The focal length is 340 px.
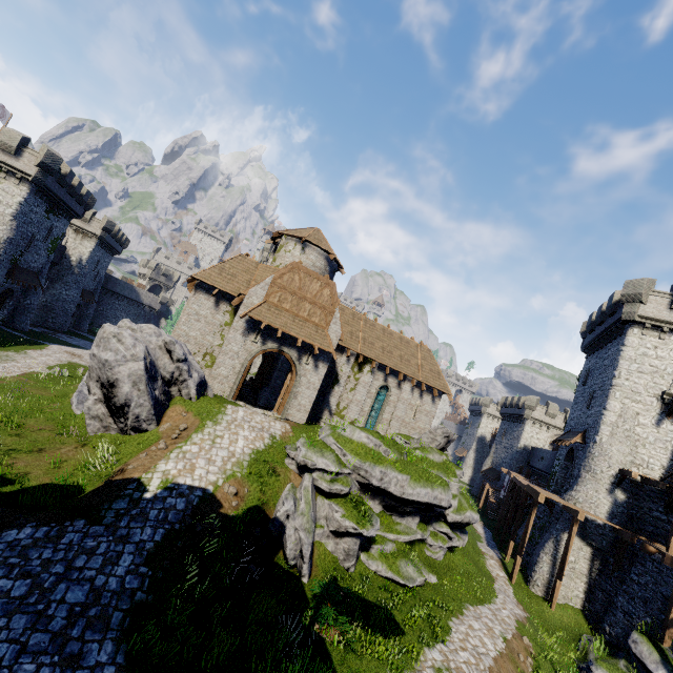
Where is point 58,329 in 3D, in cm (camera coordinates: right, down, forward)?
(-3859, -95, 4669)

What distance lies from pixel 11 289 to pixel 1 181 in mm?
10621

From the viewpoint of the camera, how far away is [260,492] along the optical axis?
525 inches

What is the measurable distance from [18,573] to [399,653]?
10.8m

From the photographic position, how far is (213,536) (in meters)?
10.8

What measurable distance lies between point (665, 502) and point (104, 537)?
3009 centimetres

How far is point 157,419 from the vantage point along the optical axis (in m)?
15.5

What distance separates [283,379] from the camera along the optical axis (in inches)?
1140

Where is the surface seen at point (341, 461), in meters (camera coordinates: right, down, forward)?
(0.22, 5.90, 15.95)

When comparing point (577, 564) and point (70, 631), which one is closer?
point (70, 631)

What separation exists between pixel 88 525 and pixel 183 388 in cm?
808

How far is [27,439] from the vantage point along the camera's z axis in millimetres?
13969

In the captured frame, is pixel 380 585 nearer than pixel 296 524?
No

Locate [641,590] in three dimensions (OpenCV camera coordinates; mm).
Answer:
(15858, 13183, 17469)

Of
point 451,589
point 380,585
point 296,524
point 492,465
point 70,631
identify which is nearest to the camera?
point 70,631

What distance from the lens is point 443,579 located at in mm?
17078

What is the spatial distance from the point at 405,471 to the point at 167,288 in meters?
72.9

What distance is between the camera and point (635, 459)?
22.6 meters

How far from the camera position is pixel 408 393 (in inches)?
1073

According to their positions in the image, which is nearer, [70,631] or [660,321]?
[70,631]

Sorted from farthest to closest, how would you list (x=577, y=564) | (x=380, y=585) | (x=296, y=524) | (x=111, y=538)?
(x=577, y=564) > (x=380, y=585) > (x=296, y=524) > (x=111, y=538)

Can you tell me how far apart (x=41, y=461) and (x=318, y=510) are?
35.9 ft

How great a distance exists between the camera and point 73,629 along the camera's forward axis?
7.04 metres
